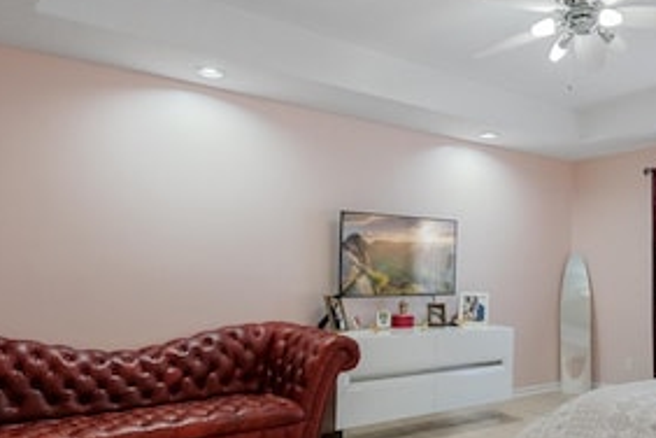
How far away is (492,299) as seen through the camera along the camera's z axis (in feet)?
17.9

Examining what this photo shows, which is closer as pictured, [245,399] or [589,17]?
[589,17]

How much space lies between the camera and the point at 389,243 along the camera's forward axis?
488 centimetres

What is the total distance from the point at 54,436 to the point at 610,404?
2571 millimetres

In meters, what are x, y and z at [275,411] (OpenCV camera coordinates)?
(-0.26, 1.11, 3.50)

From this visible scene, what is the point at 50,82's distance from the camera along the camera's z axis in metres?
4.03

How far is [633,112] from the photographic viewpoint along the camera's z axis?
4844 millimetres

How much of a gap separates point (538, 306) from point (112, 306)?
12.6 feet

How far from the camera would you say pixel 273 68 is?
13.1 feet

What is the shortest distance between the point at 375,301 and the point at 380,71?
5.87 ft

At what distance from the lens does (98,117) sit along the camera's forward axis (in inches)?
162

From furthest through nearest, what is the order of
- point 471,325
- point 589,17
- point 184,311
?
point 471,325
point 184,311
point 589,17

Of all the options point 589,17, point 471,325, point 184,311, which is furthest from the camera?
point 471,325

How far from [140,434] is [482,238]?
339 cm

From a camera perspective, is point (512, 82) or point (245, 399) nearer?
point (245, 399)

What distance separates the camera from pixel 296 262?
15.1ft

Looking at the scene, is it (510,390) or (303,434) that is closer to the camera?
(303,434)

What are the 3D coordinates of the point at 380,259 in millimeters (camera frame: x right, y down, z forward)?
(459, 339, 4835)

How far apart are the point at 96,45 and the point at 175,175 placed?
34.1 inches

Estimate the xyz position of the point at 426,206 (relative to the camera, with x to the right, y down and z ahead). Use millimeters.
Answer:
(895, -101, 5180)

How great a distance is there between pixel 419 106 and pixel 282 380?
2.19m

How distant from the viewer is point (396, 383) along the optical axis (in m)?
4.24

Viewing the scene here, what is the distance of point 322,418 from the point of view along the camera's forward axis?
3901 millimetres
